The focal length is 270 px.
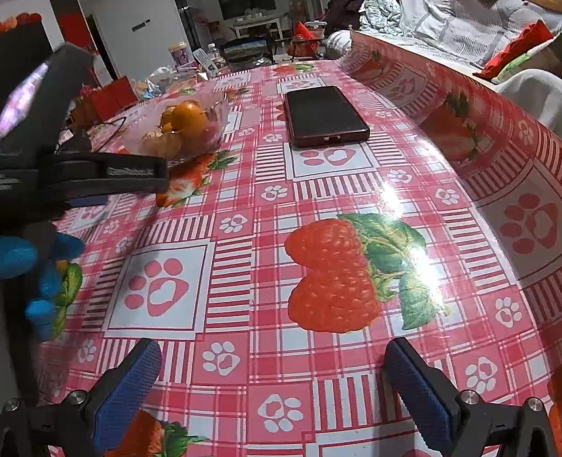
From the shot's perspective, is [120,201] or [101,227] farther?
[120,201]

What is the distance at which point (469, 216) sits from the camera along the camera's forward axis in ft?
0.50

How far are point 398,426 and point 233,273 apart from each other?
0.12 metres

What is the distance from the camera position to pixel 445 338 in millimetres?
104

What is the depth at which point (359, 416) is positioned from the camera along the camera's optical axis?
89 mm

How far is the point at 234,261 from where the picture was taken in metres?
0.16

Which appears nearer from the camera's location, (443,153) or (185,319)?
(185,319)

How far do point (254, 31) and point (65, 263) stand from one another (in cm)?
598.3

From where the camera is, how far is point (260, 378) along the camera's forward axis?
10.9 cm

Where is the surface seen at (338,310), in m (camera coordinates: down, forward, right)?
(0.040, 0.127, 0.029)

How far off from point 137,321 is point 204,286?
0.159 feet

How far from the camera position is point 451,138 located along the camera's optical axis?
0.20 meters

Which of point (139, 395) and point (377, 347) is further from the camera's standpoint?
point (377, 347)

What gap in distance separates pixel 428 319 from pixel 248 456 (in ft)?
0.35

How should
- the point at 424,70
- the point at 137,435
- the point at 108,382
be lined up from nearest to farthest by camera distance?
the point at 108,382 → the point at 137,435 → the point at 424,70

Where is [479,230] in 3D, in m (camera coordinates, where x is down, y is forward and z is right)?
(-0.003, 0.142, 0.130)

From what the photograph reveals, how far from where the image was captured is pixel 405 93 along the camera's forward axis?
0.28 metres

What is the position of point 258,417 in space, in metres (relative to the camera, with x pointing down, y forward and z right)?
(0.082, 0.096, -0.010)

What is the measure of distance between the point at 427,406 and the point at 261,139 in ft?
0.86

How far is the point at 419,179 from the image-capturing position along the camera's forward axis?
18.5 cm

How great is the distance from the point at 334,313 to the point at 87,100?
105.28 inches

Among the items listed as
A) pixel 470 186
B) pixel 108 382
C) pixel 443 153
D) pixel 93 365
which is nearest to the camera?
pixel 108 382

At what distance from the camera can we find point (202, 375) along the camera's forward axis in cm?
11.3
